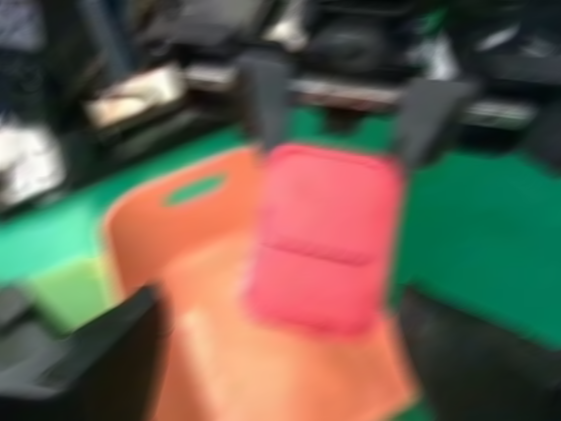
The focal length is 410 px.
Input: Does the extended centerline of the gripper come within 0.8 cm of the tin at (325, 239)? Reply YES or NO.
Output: NO.
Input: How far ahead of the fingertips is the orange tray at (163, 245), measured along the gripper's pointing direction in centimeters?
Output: 21.0 cm.
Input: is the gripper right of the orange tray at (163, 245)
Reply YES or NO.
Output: YES.
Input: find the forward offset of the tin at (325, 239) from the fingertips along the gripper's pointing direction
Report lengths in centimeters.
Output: 2.8 cm.
